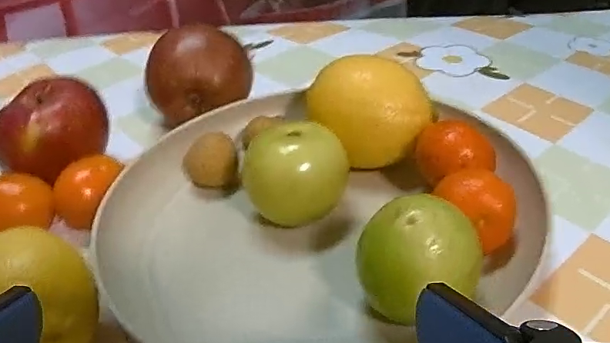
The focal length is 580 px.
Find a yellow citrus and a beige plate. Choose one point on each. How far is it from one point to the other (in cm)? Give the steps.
Yellow citrus: at (367, 110), depth ≈ 25.7 cm
Beige plate: at (226, 310), depth ≈ 22.3 cm
Gap in the image plane ≈ 10.4 cm
Depth gap = 25.7 - 22.3 = 3.4 cm
Straight-line distance = sqrt(gap in the image plane^2 + depth gap^2) = sqrt(10.4^2 + 3.4^2) = 10.9 cm
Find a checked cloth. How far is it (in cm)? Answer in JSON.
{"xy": [601, 156], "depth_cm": 26.5}
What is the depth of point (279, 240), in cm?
25.4
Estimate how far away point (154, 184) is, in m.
0.28
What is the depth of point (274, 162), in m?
0.24
